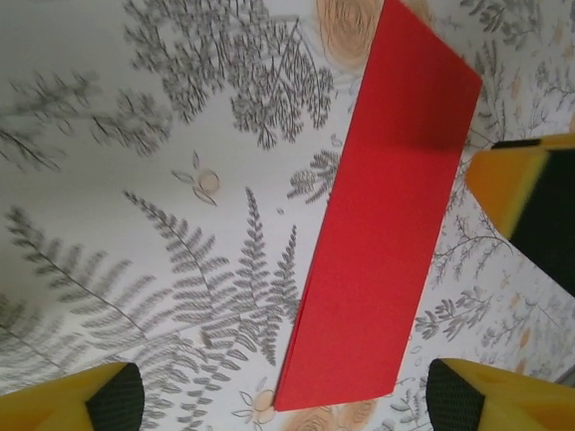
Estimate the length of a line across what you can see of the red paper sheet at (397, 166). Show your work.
Real span: about 19.2 cm
Edge pixels: (332, 403), (434, 35)
Apparent span = sqrt((434 - 332)^2 + (403 - 35)^2) = 382 px
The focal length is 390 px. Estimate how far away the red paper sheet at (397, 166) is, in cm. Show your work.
Depth = focal length * real span / apparent span = 390 * 19.2 / 382 = 19.6 cm
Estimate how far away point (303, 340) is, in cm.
17.7
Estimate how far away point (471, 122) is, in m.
0.23
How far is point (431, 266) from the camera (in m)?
0.23
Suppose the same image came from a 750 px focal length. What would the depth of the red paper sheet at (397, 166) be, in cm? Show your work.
Depth = focal length * real span / apparent span = 750 * 19.2 / 382 = 37.7 cm
